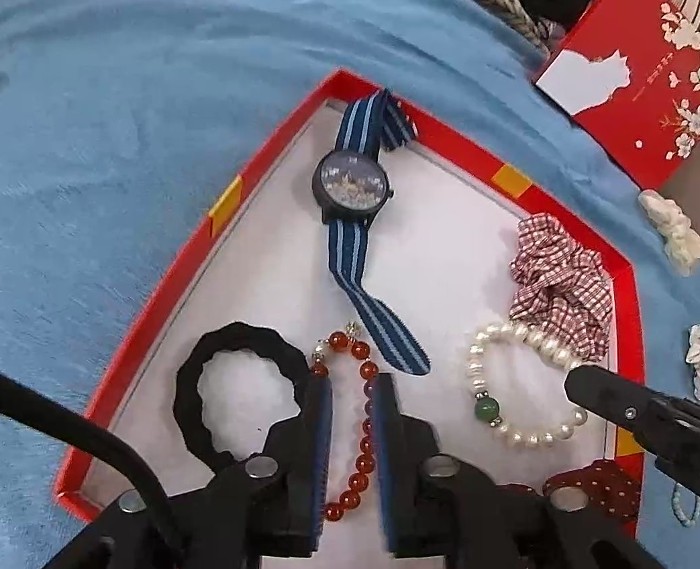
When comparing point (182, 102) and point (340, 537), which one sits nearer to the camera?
point (340, 537)

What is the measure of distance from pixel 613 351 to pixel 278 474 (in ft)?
0.86

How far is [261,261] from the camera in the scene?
0.575 feet

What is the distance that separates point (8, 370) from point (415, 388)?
171mm

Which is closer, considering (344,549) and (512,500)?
(512,500)

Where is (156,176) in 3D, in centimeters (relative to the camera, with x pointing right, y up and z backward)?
(-9.2, 5.1, -17.5)

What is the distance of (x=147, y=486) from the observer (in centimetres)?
5.5

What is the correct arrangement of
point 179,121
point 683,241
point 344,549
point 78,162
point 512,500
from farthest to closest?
point 683,241, point 179,121, point 78,162, point 344,549, point 512,500

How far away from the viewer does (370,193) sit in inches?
8.01

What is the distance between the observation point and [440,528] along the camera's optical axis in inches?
2.57

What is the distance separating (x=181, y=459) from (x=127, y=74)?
0.21m

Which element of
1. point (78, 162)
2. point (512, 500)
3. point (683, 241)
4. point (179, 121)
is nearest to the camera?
point (512, 500)

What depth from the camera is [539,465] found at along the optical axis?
0.601ft

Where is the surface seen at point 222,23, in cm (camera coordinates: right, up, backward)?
(-9.3, 19.0, -24.7)

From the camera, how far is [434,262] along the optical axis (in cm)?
21.5

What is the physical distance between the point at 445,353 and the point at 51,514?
0.18 metres

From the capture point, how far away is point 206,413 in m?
0.14

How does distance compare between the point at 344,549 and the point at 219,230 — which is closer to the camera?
the point at 344,549

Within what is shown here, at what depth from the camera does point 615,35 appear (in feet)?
1.17

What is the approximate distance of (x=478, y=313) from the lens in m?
0.21

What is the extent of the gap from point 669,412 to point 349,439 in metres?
0.12

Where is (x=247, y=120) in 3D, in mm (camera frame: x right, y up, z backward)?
(-58, 92, -213)

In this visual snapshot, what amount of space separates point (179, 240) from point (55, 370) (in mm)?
76
